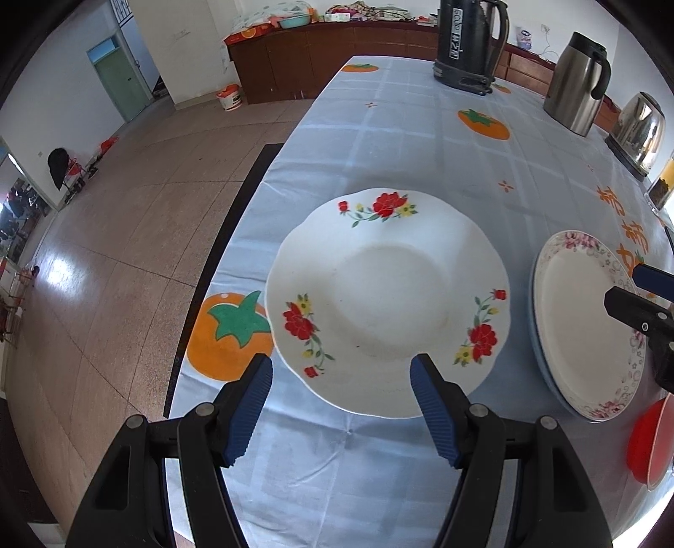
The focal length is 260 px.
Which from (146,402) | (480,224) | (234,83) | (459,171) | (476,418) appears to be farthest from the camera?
(234,83)

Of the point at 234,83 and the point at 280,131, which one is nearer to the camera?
the point at 280,131

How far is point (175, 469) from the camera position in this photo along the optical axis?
15.2 cm

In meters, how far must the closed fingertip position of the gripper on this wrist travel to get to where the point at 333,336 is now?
0.056

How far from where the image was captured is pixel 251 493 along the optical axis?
0.146 m

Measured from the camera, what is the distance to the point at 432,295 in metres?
0.196

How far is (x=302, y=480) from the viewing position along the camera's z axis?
15.0 centimetres

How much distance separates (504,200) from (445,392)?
0.818 ft

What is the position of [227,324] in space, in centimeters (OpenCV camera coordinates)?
(-9.7, 2.9, 20.7)

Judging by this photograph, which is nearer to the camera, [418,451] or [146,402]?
[418,451]

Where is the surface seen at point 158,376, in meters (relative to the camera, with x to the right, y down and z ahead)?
(-0.940, 0.444, 1.046)

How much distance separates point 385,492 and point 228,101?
3157mm

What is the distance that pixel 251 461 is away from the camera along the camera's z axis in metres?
0.158

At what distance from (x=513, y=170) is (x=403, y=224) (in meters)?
0.201

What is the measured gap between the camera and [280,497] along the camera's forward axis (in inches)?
5.69

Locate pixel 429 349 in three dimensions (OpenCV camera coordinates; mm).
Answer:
(65, 43, 177)

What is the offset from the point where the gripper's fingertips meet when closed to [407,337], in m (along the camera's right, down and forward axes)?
(0.051, 0.000, 0.055)

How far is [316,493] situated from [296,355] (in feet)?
0.350

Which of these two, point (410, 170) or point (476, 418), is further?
point (410, 170)

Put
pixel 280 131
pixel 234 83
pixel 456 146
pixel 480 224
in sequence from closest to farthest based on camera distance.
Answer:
1. pixel 480 224
2. pixel 456 146
3. pixel 280 131
4. pixel 234 83

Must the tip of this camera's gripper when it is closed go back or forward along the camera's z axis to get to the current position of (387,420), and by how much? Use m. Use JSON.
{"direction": "forward", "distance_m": 0.033}

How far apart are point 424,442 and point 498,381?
0.074 meters

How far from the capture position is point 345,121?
31.7 centimetres

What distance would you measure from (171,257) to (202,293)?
40.02 inches

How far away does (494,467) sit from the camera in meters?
0.047

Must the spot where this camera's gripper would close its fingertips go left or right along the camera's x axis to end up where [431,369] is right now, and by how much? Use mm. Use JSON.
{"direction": "right", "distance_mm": 38}

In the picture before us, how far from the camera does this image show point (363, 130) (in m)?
0.302
